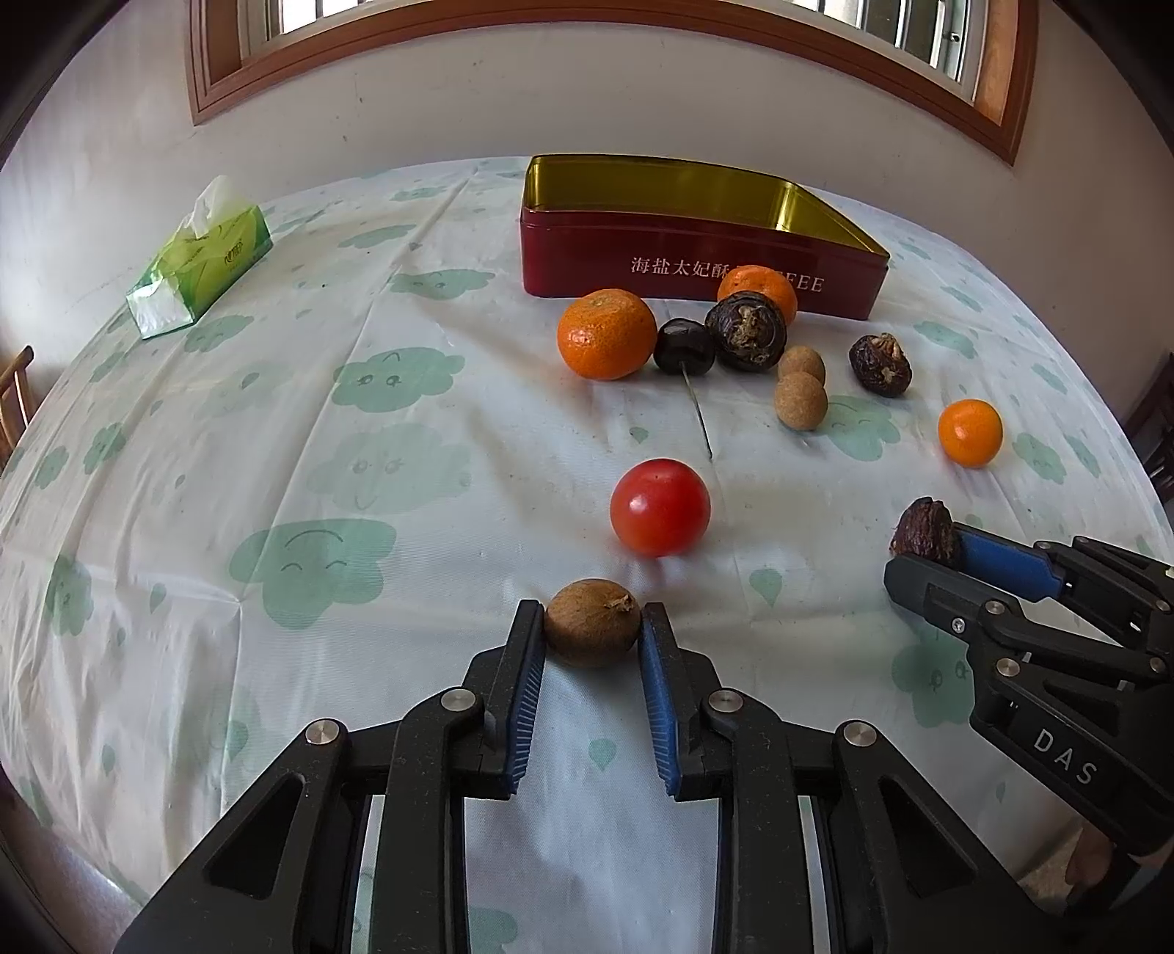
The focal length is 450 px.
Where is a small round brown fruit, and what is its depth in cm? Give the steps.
Pixel: (593, 617)
Edges: (544, 623), (640, 623)
Size in pixels = 640 − 544 = 96 px
True size ≈ 2.4 cm
Distance = focal length × true size / size in pixels = 450 × 2.4 / 96 = 11.2 cm
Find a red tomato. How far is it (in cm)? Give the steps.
Pixel: (662, 498)
Edges: (610, 507), (710, 507)
Size in pixels = 710 − 610 = 100 px
True size ≈ 3.0 cm
Distance = focal length × true size / size in pixels = 450 × 3.0 / 100 = 13.5 cm
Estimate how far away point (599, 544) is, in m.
0.14
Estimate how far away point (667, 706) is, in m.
0.08
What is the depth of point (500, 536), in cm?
14.5
